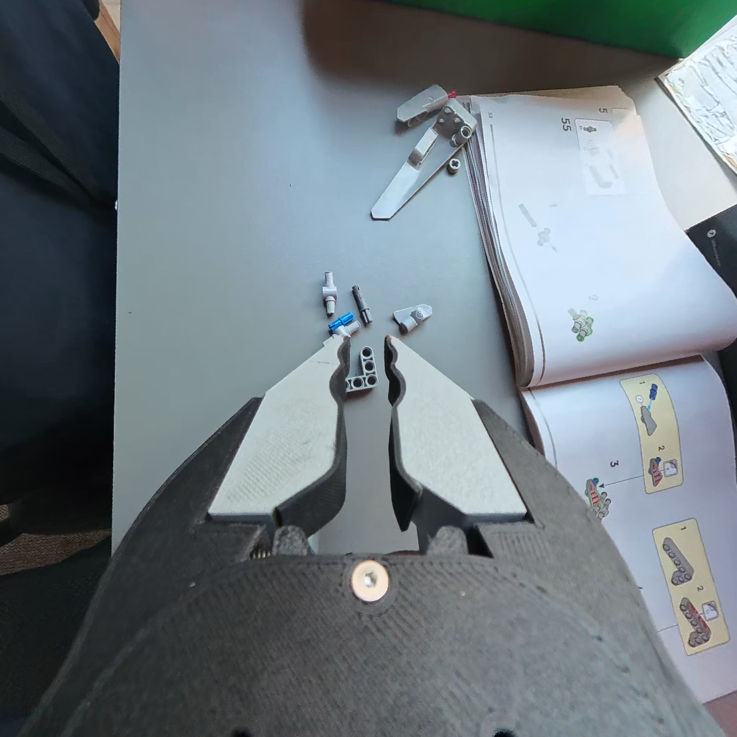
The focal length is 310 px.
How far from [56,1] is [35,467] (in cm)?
28.7

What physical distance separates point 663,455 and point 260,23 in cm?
36.8

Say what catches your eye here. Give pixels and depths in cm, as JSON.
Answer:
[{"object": "open instruction booklet", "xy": [598, 259], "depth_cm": 18.9}, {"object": "grey L-shaped beam", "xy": [364, 372], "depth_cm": 17.6}, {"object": "grey connector", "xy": [353, 327], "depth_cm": 17.8}, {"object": "black axle", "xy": [362, 305], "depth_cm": 18.0}, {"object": "long grey panel assembly", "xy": [422, 159], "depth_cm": 19.8}]

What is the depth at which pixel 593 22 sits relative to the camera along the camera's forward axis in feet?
0.687

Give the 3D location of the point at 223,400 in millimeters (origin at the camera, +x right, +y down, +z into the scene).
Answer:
(-80, 18, 171)

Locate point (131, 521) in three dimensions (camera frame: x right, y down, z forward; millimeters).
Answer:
(-122, 79, 159)

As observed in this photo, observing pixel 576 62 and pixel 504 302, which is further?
pixel 576 62

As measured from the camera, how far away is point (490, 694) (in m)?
0.039

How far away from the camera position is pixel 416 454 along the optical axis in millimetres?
77

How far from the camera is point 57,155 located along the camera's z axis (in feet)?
0.550

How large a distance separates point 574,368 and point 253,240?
0.199 meters

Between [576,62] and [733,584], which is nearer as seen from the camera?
[733,584]

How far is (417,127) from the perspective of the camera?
20.2 cm

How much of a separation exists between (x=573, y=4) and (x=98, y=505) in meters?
0.561

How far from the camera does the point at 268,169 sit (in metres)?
0.188

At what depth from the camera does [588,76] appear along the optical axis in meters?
0.220

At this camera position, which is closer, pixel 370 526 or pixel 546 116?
pixel 370 526

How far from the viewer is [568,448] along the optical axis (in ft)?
0.582
